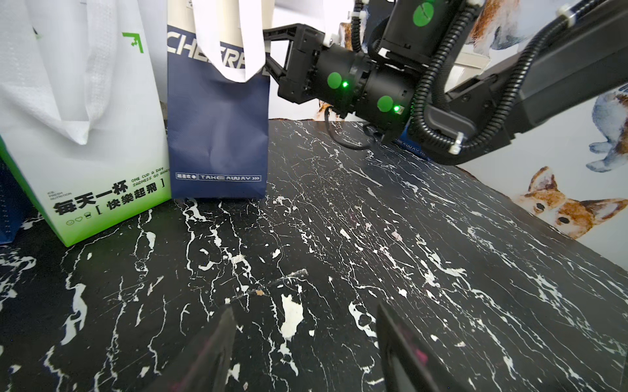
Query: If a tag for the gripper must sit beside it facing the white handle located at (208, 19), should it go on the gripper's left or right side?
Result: left
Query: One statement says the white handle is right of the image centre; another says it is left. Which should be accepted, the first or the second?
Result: the second
